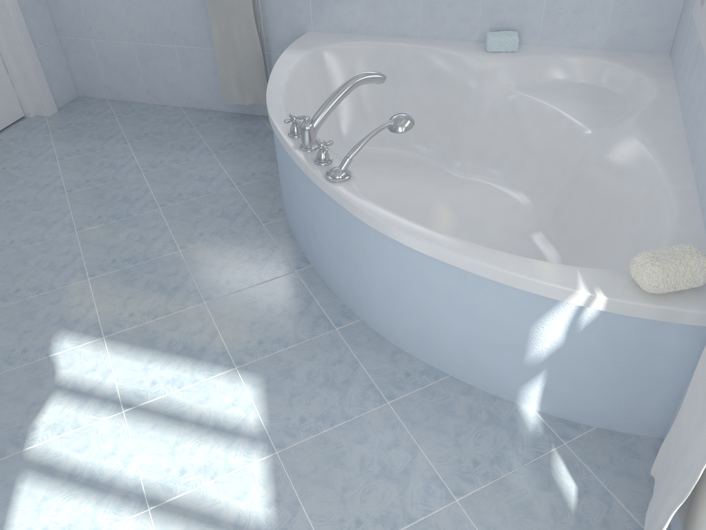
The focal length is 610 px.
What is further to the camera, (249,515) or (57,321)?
(57,321)

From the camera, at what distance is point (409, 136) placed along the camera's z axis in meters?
2.74

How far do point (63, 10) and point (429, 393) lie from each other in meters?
2.82

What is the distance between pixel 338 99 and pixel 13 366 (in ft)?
4.23

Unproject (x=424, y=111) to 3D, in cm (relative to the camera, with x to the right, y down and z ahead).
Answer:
(31, -67, 268)

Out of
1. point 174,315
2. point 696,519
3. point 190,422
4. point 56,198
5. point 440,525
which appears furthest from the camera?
point 56,198

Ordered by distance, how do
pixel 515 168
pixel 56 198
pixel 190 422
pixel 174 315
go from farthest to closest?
pixel 56 198 → pixel 515 168 → pixel 174 315 → pixel 190 422

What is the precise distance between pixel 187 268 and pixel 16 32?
1771mm

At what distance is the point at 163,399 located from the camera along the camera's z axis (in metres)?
1.75

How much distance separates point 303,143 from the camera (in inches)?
75.8

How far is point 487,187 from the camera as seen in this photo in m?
2.51

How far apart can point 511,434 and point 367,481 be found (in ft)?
1.32

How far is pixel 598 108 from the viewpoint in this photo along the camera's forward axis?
89.4 inches

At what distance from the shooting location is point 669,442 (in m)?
1.28

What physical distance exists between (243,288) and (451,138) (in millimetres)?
1129

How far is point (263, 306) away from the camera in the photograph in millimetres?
2038

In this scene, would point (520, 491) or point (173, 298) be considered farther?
point (173, 298)

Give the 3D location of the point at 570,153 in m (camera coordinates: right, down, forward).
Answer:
(0.79, -0.40, 2.21)

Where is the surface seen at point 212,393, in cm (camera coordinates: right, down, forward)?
(-40, 37, 175)

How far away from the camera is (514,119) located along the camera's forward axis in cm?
244

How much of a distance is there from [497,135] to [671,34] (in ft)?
2.47

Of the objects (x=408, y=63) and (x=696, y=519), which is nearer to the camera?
(x=696, y=519)

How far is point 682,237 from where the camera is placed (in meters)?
1.50
